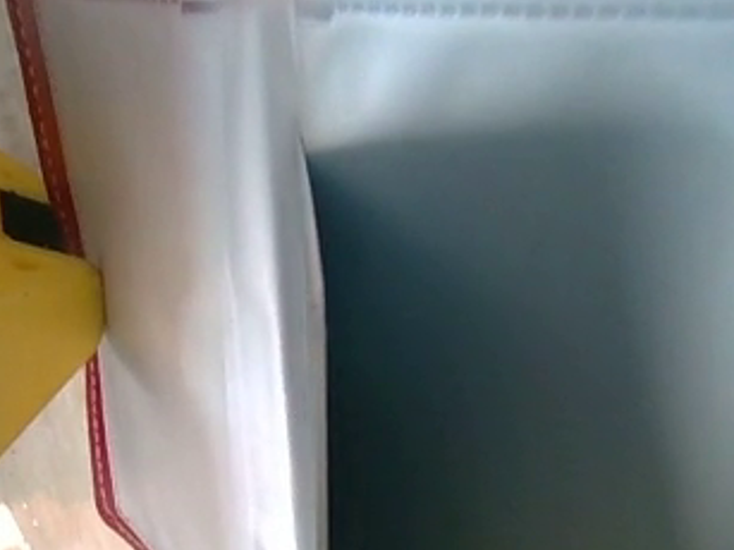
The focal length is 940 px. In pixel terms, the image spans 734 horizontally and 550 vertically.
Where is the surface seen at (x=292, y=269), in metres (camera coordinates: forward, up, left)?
(0.108, 0.001, 0.008)

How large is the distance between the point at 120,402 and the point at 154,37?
7.0 cm

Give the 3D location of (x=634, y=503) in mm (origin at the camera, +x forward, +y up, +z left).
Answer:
(80, -20, -23)

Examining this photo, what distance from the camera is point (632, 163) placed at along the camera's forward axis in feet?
0.24

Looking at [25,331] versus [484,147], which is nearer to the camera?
[484,147]

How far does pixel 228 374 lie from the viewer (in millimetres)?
127

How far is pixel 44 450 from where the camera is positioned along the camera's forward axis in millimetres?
224

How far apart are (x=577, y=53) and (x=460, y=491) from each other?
0.148 feet

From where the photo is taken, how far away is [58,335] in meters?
0.14

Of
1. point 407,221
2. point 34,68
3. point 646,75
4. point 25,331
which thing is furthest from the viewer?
point 34,68

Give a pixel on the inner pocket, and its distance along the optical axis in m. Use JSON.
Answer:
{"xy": [613, 359], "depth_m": 0.078}

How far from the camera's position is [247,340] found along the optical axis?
12.0cm

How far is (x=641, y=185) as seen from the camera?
7.3 centimetres

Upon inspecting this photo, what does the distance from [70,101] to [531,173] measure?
0.09 metres

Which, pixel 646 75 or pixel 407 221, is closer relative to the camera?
pixel 646 75

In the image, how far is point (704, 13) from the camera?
6.7cm

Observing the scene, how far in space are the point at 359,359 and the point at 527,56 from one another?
0.130 feet

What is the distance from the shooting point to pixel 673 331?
0.07 m
